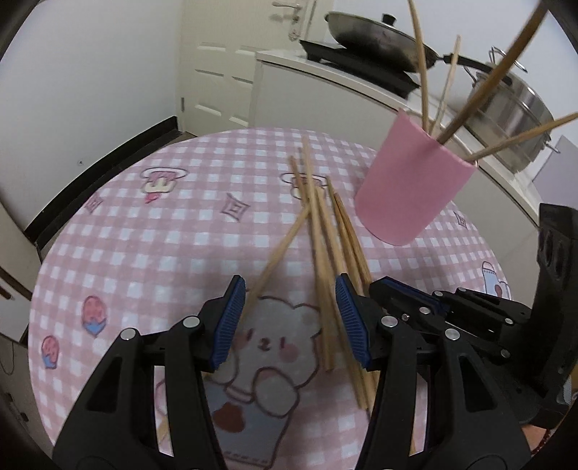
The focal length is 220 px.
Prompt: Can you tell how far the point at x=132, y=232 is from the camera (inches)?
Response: About 6.1 in

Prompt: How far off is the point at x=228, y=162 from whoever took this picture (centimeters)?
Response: About 22.9 cm

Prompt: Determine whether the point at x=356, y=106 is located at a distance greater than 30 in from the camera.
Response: No

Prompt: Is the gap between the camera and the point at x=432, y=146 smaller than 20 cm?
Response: Yes

